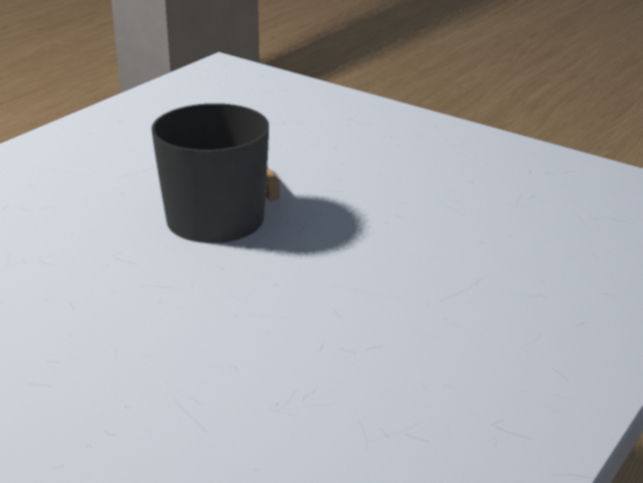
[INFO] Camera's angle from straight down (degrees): 59
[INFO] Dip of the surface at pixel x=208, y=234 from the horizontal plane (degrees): 85
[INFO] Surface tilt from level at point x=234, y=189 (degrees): 86
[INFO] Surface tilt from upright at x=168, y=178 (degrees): 4
